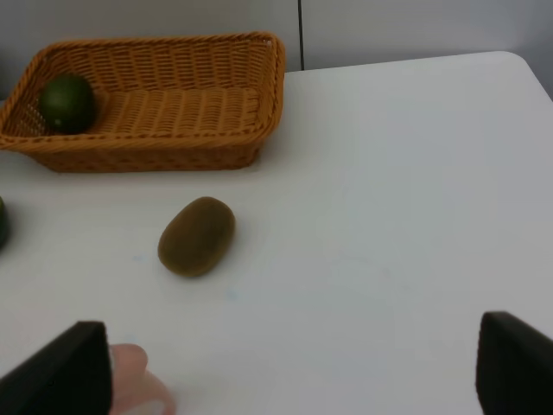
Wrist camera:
(1) What's the image-vertical offset of the pink bottle located at (134, 386) from the gripper's line in the wrist camera? Use a full sentence.
Solution: The TCP, moving up or down in the tool frame to center on the pink bottle located at (134, 386), needs to go 163 millimeters down.
(2) How far are the fingers' ends from the kiwi located at (197, 236)? Use a full sentence.
Solution: The gap between the jaw tips and the kiwi located at (197, 236) is about 343 millimeters.
(3) How close are the fingertips to the orange-tan basket located at (155, 156), distance-wise? Use a full sentence.
Solution: The gap from the gripper tips to the orange-tan basket located at (155, 156) is around 444 millimeters.
